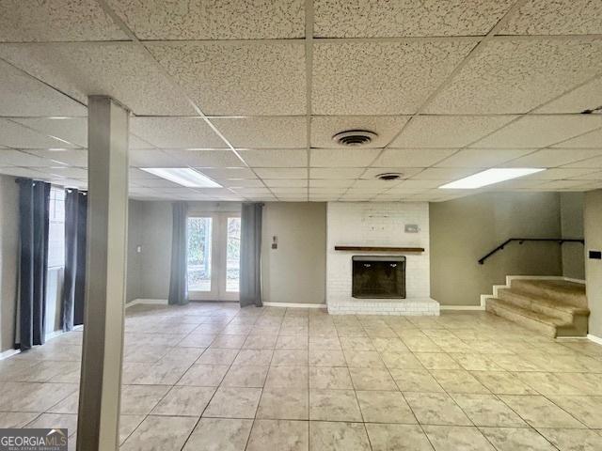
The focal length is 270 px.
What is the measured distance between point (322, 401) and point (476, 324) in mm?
3850

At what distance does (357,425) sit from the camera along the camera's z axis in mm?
2361

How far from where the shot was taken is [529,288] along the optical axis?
5.53 metres

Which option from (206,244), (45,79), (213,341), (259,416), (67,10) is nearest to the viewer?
(67,10)

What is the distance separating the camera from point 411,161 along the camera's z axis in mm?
2578

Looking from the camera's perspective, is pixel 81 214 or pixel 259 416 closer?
pixel 259 416

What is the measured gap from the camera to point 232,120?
1.67 m

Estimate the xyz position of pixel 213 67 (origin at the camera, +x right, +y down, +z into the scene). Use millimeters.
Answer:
(-360, -656, 1119)

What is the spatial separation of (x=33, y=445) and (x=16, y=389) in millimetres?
1114

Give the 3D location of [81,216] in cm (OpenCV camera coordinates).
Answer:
(-374, -15, 460)

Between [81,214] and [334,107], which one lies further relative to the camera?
[81,214]

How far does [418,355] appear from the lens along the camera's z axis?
3.73 meters

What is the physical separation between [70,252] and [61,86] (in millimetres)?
4254

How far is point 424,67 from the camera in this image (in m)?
1.11

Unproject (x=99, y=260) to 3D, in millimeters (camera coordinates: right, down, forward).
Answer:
(-1009, 176, 1353)

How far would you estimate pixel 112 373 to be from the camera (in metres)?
1.39

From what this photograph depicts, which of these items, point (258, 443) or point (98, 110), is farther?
point (258, 443)

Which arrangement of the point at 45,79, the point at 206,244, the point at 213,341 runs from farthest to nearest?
the point at 206,244 → the point at 213,341 → the point at 45,79

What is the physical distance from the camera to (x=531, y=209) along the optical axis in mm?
6004

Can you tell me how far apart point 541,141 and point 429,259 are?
4.42 meters

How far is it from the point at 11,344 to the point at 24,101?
13.5 ft

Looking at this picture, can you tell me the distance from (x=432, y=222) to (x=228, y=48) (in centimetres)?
611

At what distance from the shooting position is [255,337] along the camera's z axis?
4.35 metres
